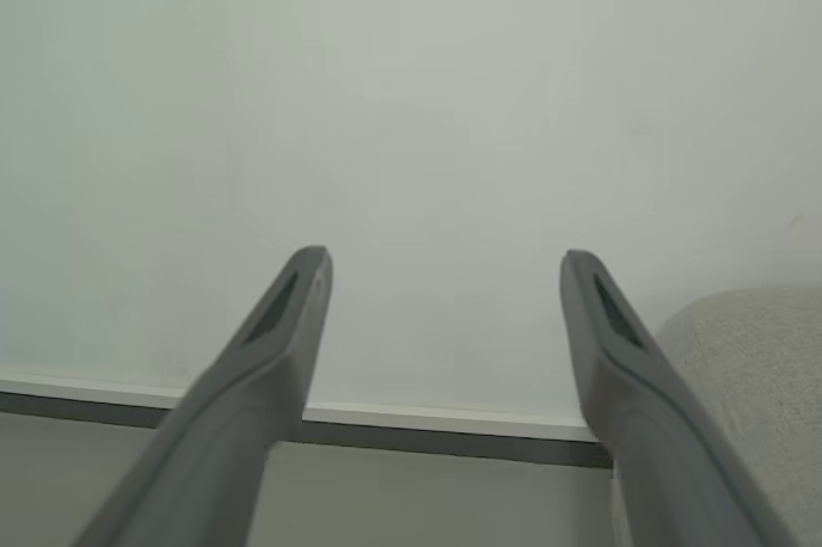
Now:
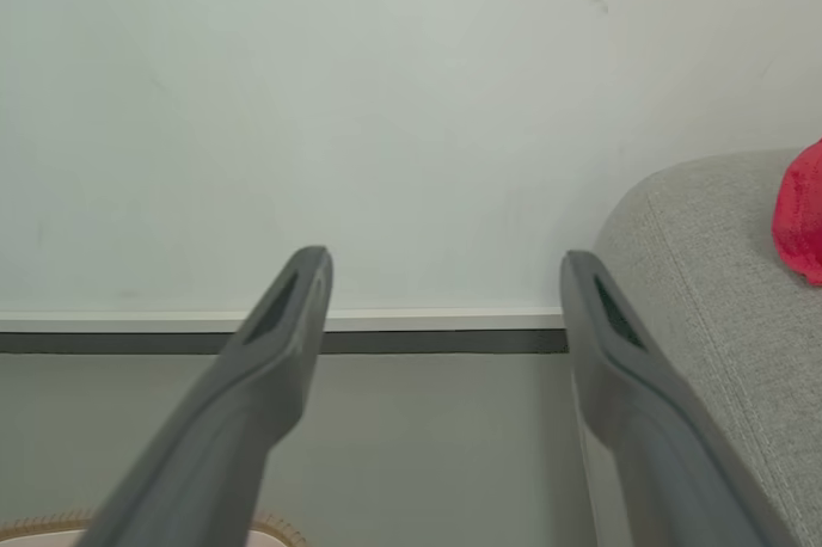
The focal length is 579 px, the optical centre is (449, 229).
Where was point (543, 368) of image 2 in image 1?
[581, 482]
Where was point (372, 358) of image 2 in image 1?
[405, 456]
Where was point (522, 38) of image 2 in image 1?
[573, 167]
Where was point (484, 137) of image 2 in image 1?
[531, 252]
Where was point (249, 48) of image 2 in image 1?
[324, 159]
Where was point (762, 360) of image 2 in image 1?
[794, 504]
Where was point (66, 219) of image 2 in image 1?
[136, 297]
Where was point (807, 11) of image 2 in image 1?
out of view
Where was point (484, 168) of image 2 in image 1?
[529, 281]
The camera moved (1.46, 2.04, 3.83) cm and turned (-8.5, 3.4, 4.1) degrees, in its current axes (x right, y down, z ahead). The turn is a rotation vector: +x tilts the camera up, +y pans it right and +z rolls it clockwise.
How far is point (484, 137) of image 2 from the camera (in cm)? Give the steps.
In image 1: (531, 252)
Lens distortion: small
With the camera's turn undone = (531, 252) rotated by (8.5, -3.4, -4.1) degrees = (495, 161)
Parallax in y = 161 − 137 = 24 px
Pixels from centre = 161 − 229 = -68 px
Depth = (focal length × move down − pixels from centre × move ahead) ÷ parallax = (579 × 2.04 − (-68) × 3.83) ÷ 24 = (1181.16 − (-260.44)) ÷ 24 = 1441.6 ÷ 24 = 60.1 cm
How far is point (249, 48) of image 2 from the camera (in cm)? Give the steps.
In image 1: (324, 159)
Lens distortion: small
With the camera's turn undone = (324, 159) rotated by (8.5, -3.4, -4.1) degrees = (275, 79)
Parallax in y = 79 − 48 = 31 px
Pixels from centre = 79 − 229 = -150 px
Depth = (focal length × move down − pixels from centre × move ahead) ÷ parallax = (579 × 2.04 − (-150) × 3.83) ÷ 31 = (1181.16 − (-574.5)) ÷ 31 = 1755.66 ÷ 31 = 56.6 cm
